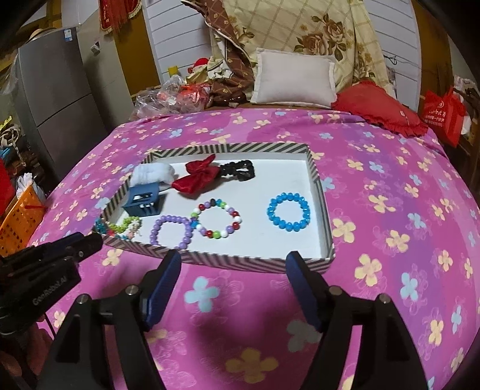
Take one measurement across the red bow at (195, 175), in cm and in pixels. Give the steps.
Actual span ≈ 8.2 cm
Edge pixels: (171, 186), (217, 166)
Span in pixels = √((217 − 171)² + (186 − 166)²) = 50 px
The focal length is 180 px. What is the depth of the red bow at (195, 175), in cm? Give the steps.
Distance from the camera = focal length × actual span / span in pixels = 180 × 8.2 / 50 = 29.5 cm
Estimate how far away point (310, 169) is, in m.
0.275
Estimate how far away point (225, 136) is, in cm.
41.8
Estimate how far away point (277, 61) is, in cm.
69.7
